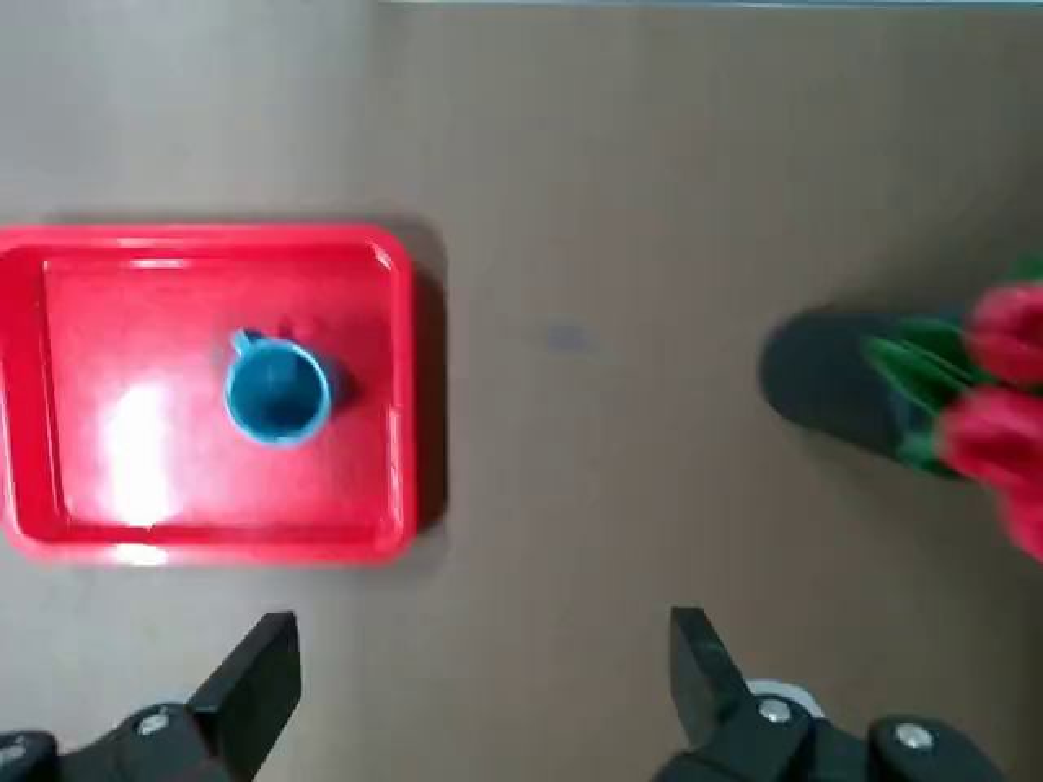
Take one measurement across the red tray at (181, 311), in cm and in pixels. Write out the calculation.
Physical span ≈ 26.4 cm
Edge pixels: (221, 225), (223, 561)
Apparent span = √((223 - 221)² + (561 - 225)²) = 336 px
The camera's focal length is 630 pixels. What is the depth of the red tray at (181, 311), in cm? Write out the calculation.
Distance from the camera = focal length · physical span / apparent span = 630 · 26.4 / 336 = 49.5 cm
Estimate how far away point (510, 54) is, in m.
0.489
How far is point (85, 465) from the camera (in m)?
0.526
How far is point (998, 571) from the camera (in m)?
0.538
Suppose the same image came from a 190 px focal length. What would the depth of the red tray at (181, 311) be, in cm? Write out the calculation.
Distance from the camera = focal length · physical span / apparent span = 190 · 26.4 / 336 = 14.9 cm
